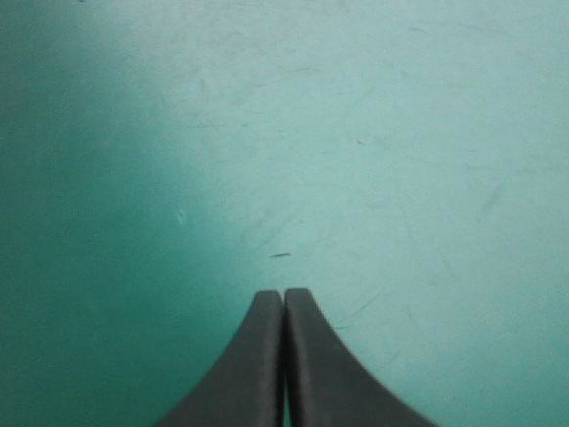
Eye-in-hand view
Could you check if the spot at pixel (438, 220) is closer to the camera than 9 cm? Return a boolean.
false
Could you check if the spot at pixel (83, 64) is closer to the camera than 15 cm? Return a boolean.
false
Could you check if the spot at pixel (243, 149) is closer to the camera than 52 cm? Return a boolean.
true
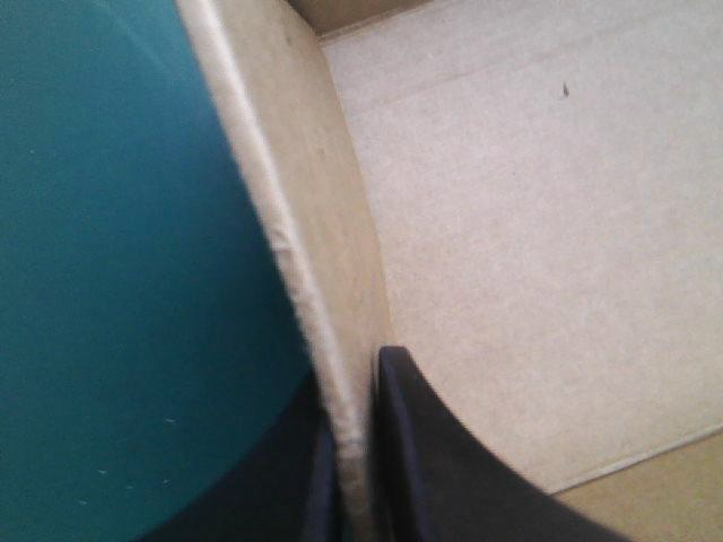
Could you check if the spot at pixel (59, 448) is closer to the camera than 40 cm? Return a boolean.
true
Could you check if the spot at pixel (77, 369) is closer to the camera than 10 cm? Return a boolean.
false
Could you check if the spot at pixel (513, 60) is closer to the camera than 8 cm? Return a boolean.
false
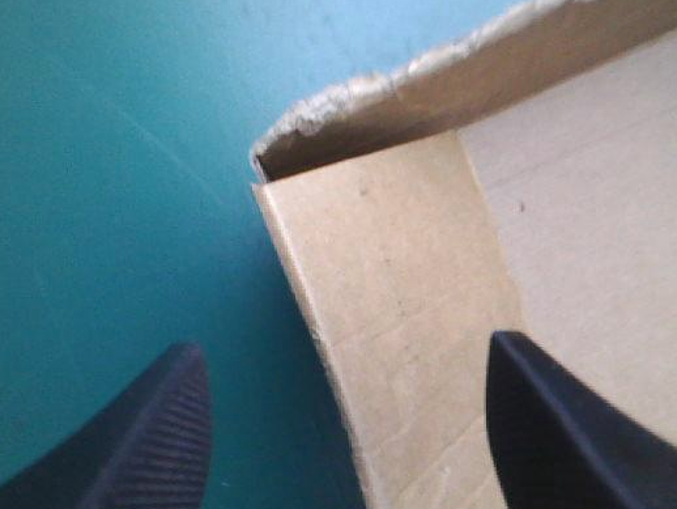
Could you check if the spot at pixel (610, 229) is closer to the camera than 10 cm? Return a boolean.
false
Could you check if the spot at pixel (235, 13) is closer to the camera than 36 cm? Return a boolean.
true
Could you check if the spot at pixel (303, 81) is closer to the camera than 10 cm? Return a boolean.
false
